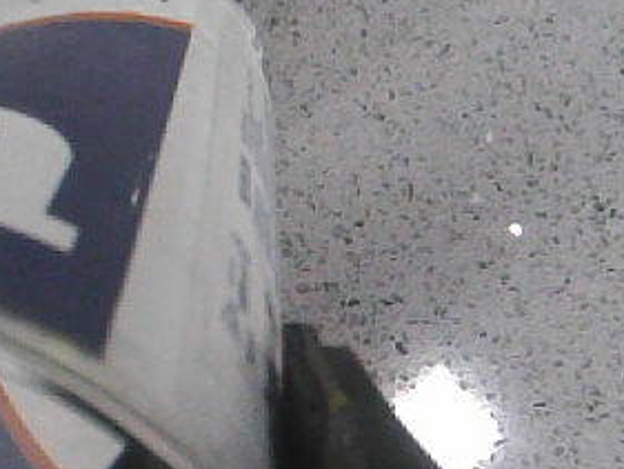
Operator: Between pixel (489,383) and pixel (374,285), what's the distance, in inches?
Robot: Roughly 1.6 in.
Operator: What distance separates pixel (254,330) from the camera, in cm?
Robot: Roughly 11.4 cm.
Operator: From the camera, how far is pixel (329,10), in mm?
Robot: Approximately 306 mm.
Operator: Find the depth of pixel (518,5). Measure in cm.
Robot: Close to 31.1 cm.
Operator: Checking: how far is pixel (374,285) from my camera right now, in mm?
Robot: It's 299 mm away.
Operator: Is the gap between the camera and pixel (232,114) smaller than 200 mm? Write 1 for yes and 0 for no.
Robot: 1
